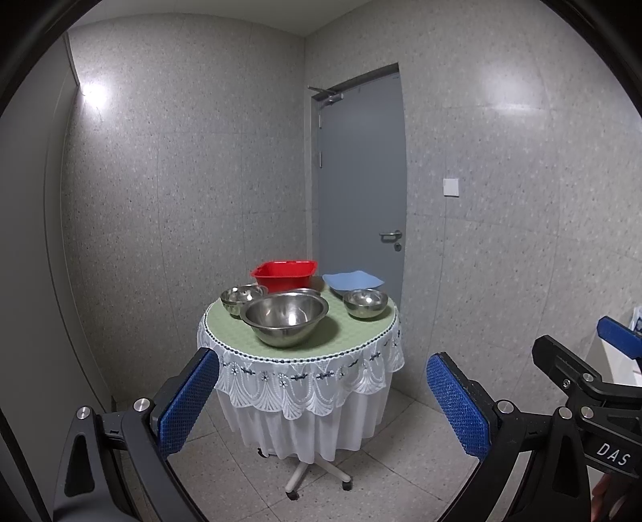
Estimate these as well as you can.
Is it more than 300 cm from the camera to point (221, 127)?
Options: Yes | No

No

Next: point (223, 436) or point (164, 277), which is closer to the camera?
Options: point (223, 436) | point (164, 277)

point (223, 436)

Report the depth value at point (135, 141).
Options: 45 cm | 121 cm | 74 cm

121 cm

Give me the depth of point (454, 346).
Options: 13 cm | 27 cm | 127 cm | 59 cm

127 cm

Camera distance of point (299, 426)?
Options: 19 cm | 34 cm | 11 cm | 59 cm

59 cm

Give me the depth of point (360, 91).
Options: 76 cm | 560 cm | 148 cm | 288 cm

148 cm

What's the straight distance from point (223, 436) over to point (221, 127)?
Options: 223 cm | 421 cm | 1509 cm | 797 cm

223 cm

